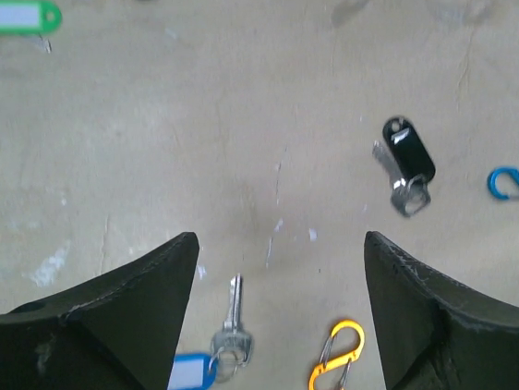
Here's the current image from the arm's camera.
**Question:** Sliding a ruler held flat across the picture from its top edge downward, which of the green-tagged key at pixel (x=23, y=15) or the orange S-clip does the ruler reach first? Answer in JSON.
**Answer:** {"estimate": "the green-tagged key"}

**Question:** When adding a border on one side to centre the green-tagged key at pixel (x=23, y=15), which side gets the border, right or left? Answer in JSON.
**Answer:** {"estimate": "left"}

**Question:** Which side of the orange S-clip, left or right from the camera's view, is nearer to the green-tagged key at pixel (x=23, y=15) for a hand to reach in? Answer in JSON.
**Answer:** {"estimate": "left"}

